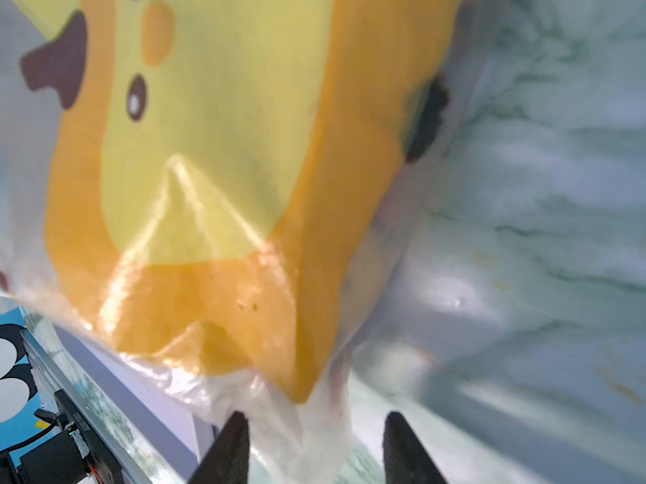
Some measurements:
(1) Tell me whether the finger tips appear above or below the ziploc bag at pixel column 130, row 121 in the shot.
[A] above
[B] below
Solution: B
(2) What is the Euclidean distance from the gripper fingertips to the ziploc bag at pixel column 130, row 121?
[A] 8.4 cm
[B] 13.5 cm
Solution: A
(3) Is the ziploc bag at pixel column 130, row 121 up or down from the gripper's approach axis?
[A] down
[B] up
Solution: B
